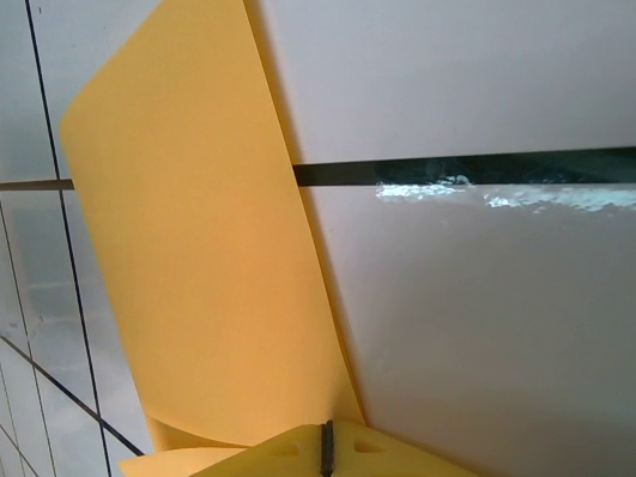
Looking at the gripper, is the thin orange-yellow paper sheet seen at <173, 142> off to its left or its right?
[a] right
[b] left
b
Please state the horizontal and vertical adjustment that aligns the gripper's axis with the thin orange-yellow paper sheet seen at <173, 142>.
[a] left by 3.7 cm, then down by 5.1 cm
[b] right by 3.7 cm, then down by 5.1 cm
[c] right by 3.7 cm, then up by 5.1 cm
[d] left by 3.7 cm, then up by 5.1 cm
d
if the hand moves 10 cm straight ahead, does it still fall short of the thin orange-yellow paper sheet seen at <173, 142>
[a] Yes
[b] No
b
